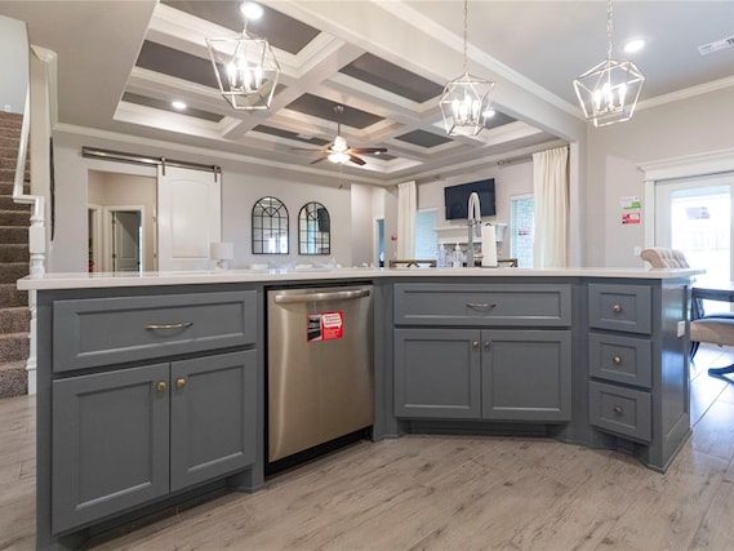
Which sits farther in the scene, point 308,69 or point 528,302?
point 308,69

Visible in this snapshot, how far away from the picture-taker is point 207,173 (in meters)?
6.08

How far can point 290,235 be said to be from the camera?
7.06 metres

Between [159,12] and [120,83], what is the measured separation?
102 cm

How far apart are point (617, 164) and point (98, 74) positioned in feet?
18.7

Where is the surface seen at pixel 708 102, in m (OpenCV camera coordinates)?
(3.79, -1.91, 4.29)

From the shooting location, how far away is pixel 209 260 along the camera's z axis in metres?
6.15

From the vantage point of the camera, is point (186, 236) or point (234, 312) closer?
point (234, 312)

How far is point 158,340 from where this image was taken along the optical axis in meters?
1.42

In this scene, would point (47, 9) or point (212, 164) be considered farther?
point (212, 164)

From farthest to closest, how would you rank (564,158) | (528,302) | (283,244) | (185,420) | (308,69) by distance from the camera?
(283,244) > (564,158) > (308,69) > (528,302) > (185,420)

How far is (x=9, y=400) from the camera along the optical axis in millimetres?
2920

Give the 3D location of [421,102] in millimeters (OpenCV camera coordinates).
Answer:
(643, -2039, 4673)

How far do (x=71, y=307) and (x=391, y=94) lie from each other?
3.95 metres

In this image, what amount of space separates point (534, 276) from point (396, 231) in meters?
6.30

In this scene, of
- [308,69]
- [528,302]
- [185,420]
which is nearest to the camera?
[185,420]

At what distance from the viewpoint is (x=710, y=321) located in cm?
288

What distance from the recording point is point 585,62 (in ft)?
12.9

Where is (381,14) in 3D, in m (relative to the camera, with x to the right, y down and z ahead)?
(0.11, -1.97, 3.01)

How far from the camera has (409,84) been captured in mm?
4202

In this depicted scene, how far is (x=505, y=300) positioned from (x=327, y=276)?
0.93 m

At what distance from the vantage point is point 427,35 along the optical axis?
334 cm

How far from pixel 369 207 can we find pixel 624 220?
5.99m
